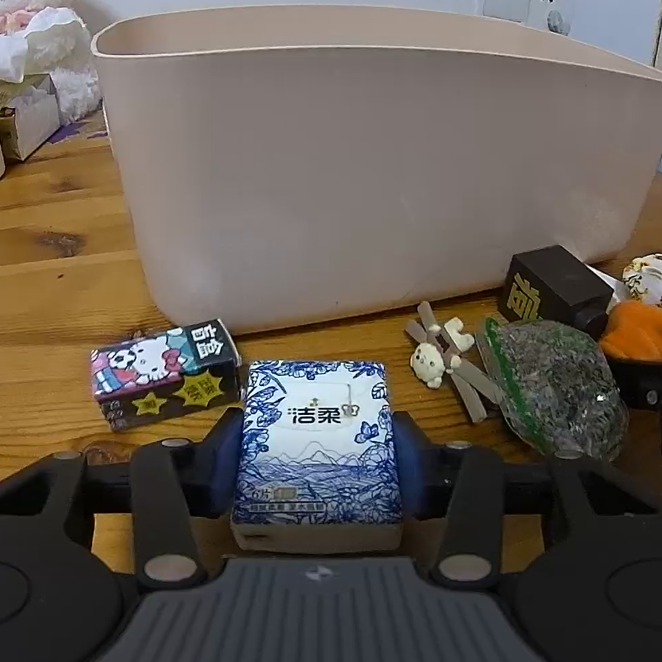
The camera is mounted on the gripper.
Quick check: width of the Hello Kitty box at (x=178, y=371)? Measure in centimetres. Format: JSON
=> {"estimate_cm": 3.0}
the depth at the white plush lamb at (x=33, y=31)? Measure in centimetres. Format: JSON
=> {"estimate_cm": 38.0}
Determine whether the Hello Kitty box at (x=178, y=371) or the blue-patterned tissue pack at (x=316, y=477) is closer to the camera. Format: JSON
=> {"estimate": "blue-patterned tissue pack"}
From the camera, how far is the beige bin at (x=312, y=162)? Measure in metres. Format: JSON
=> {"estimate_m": 0.155}
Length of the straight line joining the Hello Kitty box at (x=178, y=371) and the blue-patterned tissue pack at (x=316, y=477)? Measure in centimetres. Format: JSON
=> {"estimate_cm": 6.1}
